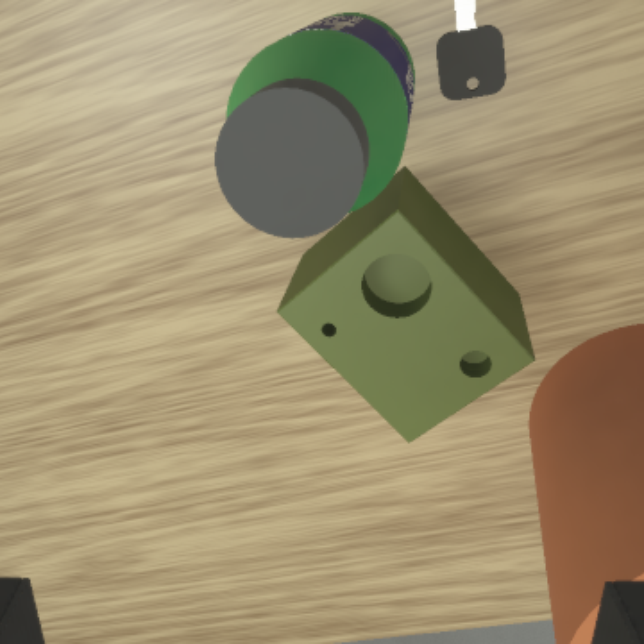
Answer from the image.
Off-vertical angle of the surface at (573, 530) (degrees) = 2
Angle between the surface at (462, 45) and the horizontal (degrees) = 0
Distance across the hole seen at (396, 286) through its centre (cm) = 2.1
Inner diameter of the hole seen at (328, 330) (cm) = 0.5
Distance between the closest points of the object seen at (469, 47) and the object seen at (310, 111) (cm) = 0.7
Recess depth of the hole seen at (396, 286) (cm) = 1.1
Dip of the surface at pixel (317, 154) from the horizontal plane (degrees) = 0
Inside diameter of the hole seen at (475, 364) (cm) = 1.0
